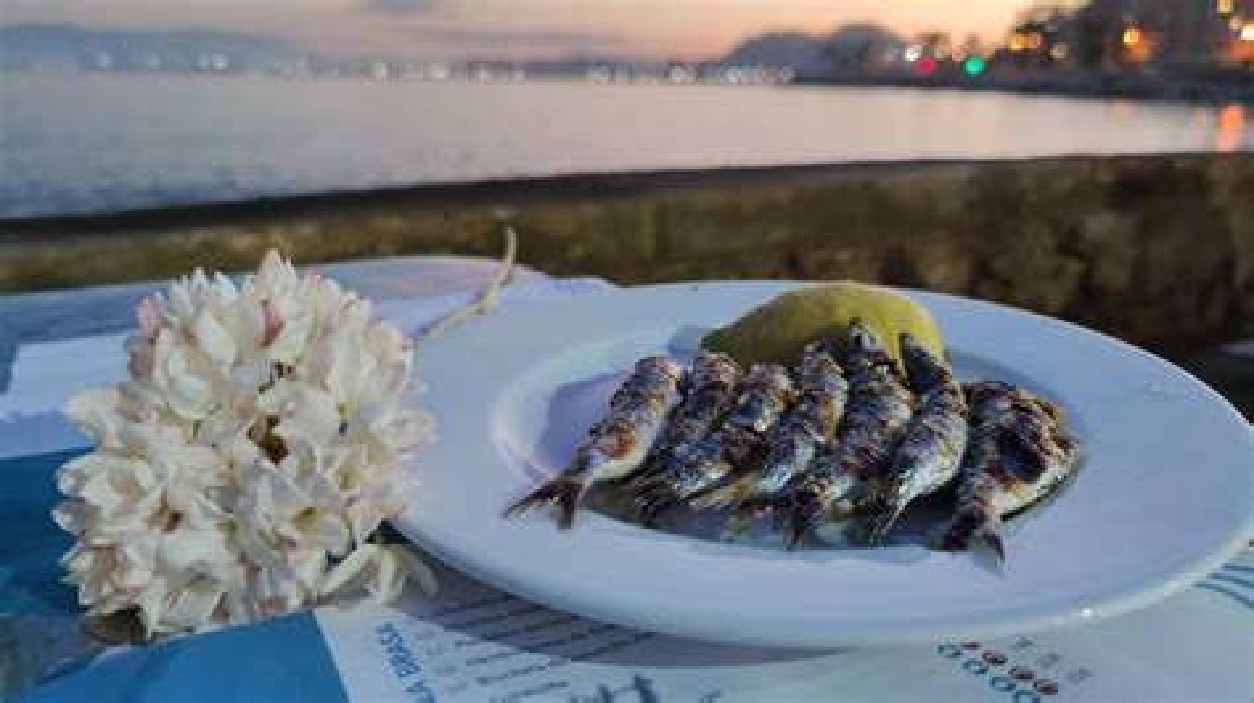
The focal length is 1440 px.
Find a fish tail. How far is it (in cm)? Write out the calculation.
Location: (556, 498)
Edge pixels: (506, 511), (583, 492)
Apparent span = √((583 − 506)² + (511 − 492)²) = 79 px
Real span ≈ 2.0 cm
Depth = focal length × real span / apparent span = 1440 × 2.0 / 79 = 36.5 cm
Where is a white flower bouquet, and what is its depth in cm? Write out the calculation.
Location: (244, 455)
Edge pixels: (101, 614), (369, 302)
Apparent span = √((369 − 101)² + (614 − 302)²) = 411 px
Real span ≈ 9.5 cm
Depth = focal length × real span / apparent span = 1440 × 9.5 / 411 = 33.3 cm
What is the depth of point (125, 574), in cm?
32.9
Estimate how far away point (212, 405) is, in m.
0.334
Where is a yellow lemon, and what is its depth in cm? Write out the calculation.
Location: (824, 321)
Edge pixels: (702, 342), (929, 313)
Apparent span = √((929 − 702)² + (342 − 313)²) = 229 px
Real span ≈ 8.1 cm
Depth = focal length × real span / apparent span = 1440 × 8.1 / 229 = 50.9 cm
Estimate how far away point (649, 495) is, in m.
0.370
